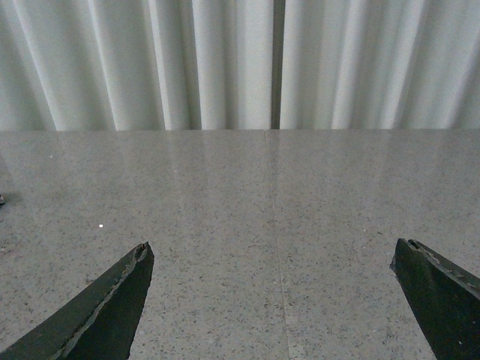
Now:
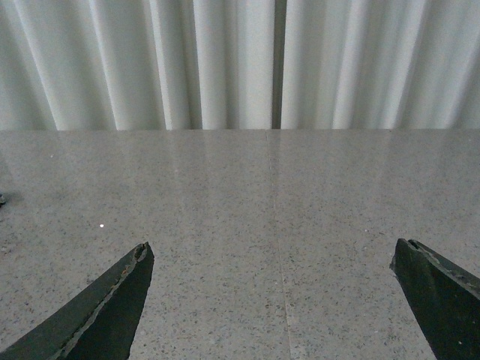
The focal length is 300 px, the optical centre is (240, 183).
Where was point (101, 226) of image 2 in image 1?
[100, 226]
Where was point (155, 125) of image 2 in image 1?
[154, 125]
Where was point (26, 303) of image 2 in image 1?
[25, 303]
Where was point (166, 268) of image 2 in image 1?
[165, 268]
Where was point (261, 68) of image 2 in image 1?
[260, 68]
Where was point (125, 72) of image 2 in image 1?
[124, 72]
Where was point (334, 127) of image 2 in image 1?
[333, 127]
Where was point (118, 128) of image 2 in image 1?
[117, 129]
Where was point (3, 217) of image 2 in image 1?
[2, 217]
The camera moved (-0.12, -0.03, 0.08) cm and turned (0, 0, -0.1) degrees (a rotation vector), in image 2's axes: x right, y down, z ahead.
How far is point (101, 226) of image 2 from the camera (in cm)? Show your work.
Same point in image 1: (100, 226)
Lens distortion: small
Corrected for the turn = (100, 226) rotated by (0, 0, 0.1) degrees = (100, 226)
Parallax in x = 100 − 101 = -1 px, too small to triangulate
Estimated depth ≈ 37.2 cm
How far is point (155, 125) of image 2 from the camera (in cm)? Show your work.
Same point in image 1: (154, 125)
Lens distortion: small
Corrected for the turn = (154, 125) rotated by (0, 0, 0.1) degrees = (154, 125)
Parallax in x = 154 − 155 = -1 px, too small to triangulate
Estimated depth ≈ 72.2 cm
